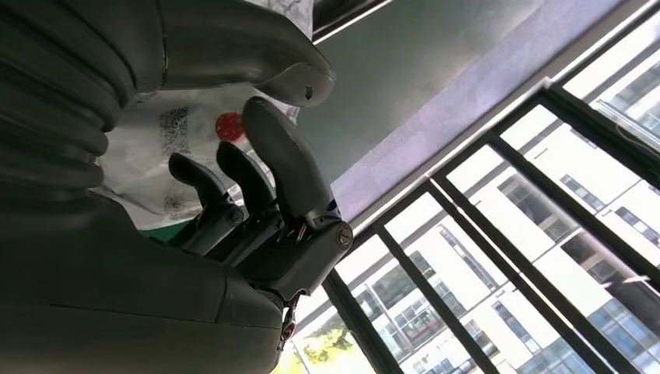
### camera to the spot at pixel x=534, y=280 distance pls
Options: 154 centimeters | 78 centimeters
154 centimeters

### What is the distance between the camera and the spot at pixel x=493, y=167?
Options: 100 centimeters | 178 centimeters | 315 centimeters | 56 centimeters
178 centimeters

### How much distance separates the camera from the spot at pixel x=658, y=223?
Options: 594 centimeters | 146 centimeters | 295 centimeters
146 centimeters

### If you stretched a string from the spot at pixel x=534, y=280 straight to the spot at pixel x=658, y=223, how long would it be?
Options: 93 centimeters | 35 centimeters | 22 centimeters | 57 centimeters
57 centimeters

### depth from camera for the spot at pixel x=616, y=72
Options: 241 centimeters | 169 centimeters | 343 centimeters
169 centimeters

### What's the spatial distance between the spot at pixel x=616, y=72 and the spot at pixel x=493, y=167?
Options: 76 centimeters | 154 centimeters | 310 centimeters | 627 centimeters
76 centimeters

